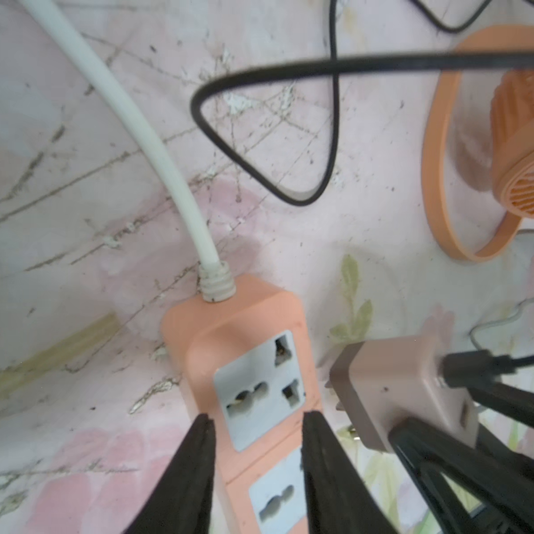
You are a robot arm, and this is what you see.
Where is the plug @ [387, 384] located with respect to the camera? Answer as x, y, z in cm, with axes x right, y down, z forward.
(5.0, 4.5, 11.6)
